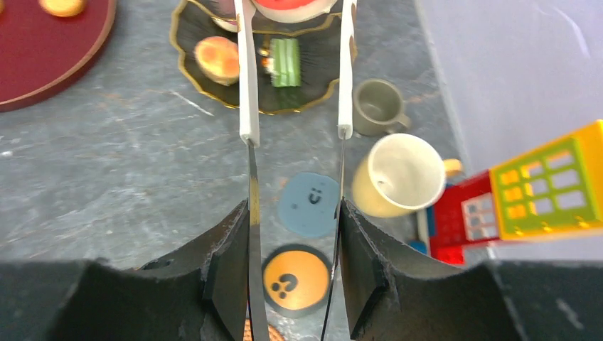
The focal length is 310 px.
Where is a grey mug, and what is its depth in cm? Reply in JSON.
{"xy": [384, 96], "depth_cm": 41.9}
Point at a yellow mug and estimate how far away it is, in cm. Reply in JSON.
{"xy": [402, 172], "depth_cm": 37.7}
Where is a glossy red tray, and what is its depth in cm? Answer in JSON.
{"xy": [51, 45], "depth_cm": 41.0}
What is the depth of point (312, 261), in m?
0.37
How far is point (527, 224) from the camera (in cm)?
23.4
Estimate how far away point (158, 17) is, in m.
0.45
